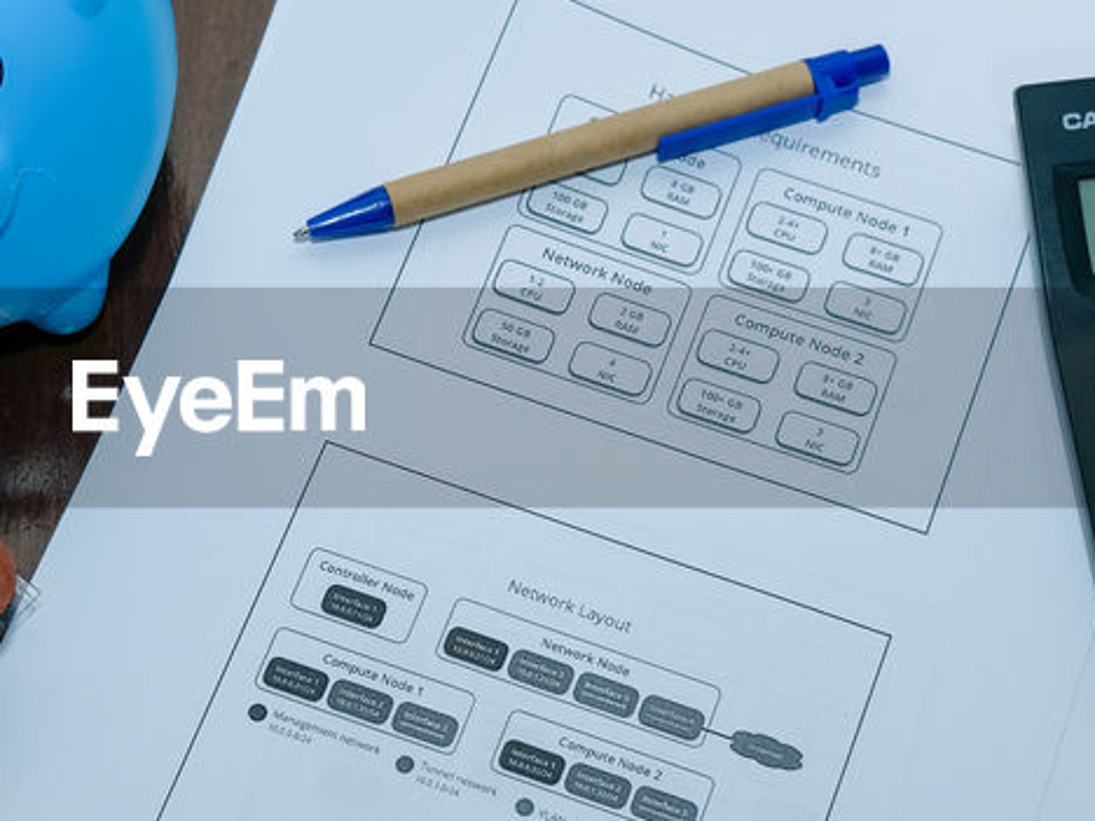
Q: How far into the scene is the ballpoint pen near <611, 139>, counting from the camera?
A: 24.1 inches.
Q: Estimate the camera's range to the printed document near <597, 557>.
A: 23.3 inches.
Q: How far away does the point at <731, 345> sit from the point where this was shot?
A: 24.0 inches.
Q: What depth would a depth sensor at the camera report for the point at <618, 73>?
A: 24.7 inches.
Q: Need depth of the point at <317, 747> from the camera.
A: 22.8 inches.
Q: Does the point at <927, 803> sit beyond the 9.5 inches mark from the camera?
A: Yes.
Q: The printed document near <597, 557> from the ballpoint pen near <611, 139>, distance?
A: 3.6 inches.
